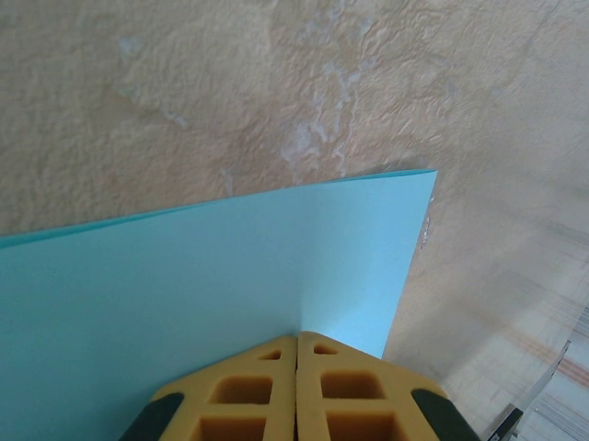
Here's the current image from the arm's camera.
Is point (474, 368) less than 10 cm from the camera? Reply YES or NO.
NO
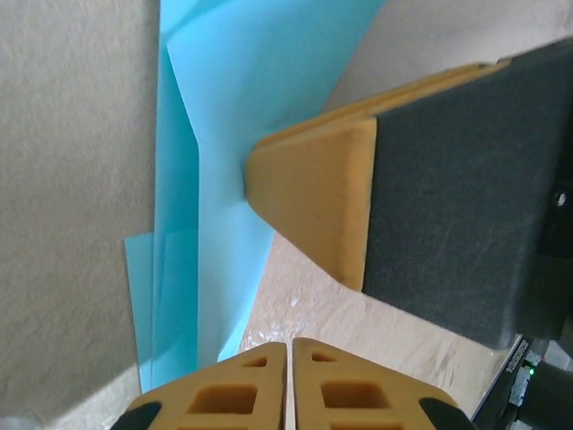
Is point (212, 123) less than 6.7 cm from the camera? Reply YES or NO.
NO
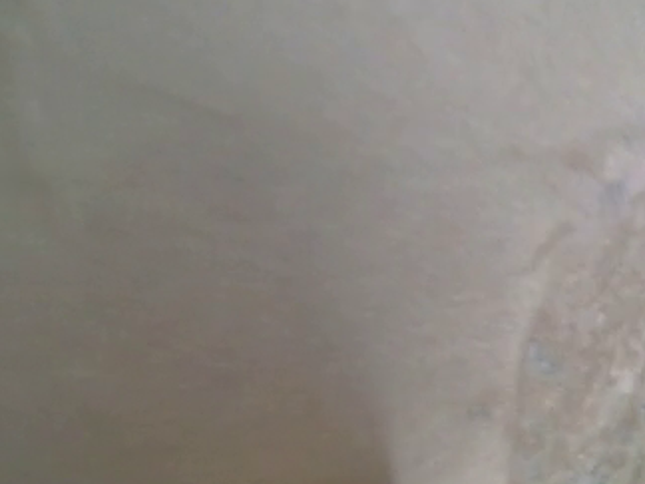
Is point (186, 138) less than 3 cm from the camera? Reply YES or NO.
NO
